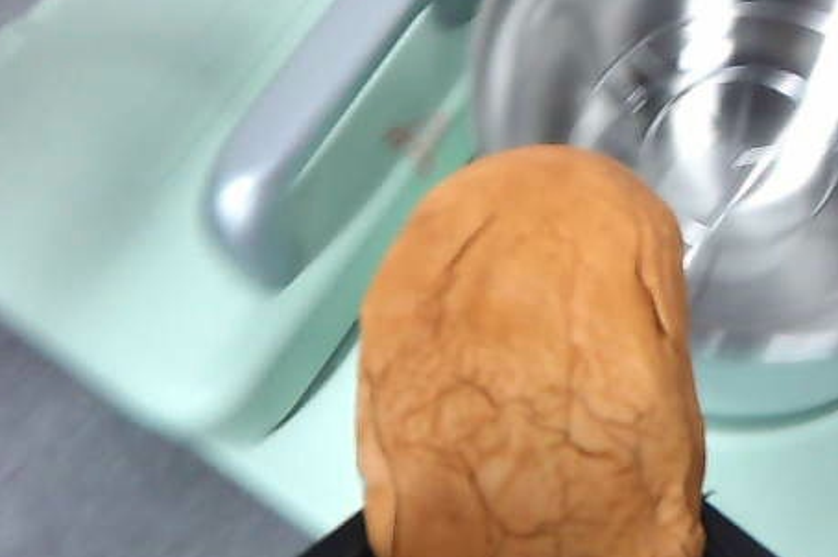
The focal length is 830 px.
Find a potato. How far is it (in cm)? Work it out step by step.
Position in the image: (534, 425)
Opposite edges: (360, 460), (702, 460)
Span in pixels = 702 - 360 = 342 px
Actual span ≈ 4.4 cm
Distance from the camera = focal length · actual span / span in pixels = 830 · 4.4 / 342 = 10.7 cm
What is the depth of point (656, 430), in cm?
10.5
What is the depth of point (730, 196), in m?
0.265
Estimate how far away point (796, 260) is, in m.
0.247
